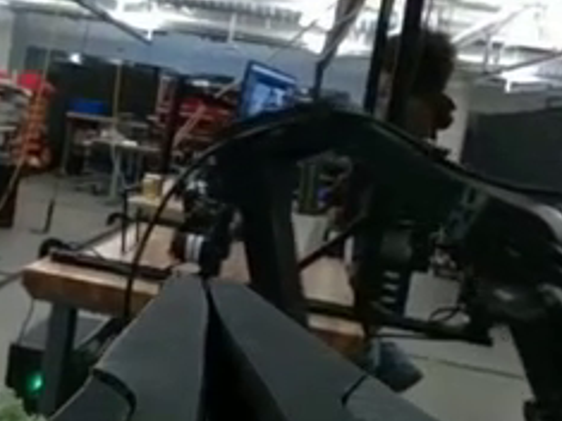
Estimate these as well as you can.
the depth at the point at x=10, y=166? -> 5.52 meters
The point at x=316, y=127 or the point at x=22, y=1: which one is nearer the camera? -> the point at x=316, y=127
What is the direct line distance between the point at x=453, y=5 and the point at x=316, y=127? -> 4.95 meters
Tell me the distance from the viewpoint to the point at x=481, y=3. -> 5.36 meters
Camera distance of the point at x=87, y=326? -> 2.03 meters
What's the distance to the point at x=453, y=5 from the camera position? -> 5.39 meters
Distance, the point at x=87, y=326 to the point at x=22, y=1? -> 4.05 meters
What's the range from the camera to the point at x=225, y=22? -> 5.43 meters
